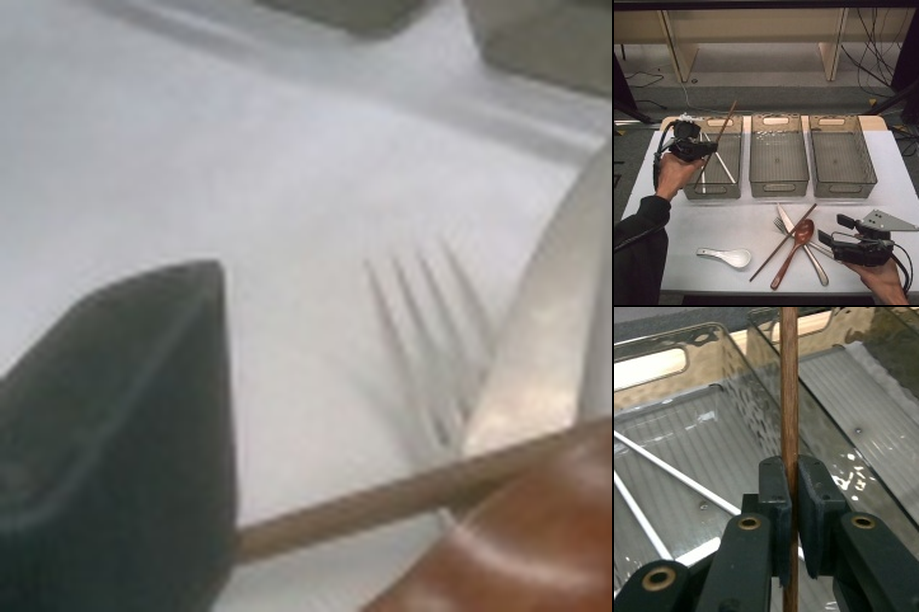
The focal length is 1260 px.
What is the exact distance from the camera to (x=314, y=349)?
0.275 meters

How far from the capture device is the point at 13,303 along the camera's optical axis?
32.2 cm

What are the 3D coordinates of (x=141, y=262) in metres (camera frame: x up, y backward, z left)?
(0.011, -0.318, 0.038)

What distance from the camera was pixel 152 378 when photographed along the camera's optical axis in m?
0.084

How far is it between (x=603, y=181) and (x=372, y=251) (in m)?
0.059

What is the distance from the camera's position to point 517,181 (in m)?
0.293

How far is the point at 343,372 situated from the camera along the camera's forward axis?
0.877 ft

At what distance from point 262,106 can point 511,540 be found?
18.9cm

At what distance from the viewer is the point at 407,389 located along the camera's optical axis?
257 mm

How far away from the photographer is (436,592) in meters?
0.191

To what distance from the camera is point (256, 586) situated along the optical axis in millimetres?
235

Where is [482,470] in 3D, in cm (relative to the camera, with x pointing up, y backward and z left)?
(-2.9, -21.9, -3.1)

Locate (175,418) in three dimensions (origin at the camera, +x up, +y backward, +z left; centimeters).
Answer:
(-0.8, -8.8, 0.8)

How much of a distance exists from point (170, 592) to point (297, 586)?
0.148 metres

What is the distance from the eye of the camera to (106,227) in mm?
333
